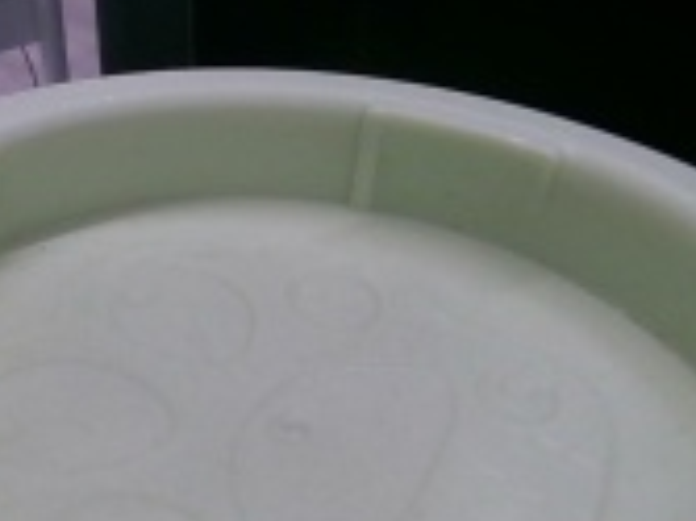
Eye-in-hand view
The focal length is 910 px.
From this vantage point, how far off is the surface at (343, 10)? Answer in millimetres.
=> 1416 mm
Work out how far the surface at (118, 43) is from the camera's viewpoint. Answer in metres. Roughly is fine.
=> 1.99 m
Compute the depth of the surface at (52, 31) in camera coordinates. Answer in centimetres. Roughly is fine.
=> 190 cm
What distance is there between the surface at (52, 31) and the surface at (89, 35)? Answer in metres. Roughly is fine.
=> 0.59 m
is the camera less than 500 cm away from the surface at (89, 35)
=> Yes
